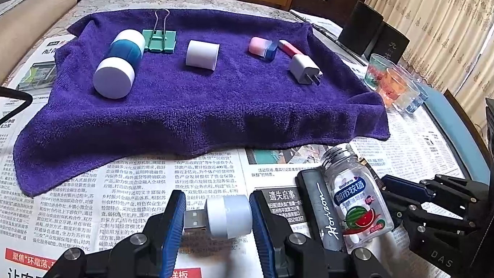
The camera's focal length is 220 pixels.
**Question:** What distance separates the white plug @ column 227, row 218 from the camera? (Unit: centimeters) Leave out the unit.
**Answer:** 9.4

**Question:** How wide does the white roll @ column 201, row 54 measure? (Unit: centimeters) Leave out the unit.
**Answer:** 3.1

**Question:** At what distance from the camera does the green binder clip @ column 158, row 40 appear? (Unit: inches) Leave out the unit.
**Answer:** 9.2

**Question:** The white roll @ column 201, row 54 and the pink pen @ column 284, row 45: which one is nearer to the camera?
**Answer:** white roll

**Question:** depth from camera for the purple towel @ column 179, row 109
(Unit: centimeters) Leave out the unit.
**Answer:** 13.8

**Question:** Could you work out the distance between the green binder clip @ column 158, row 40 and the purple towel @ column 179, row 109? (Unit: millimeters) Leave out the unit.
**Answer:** 141

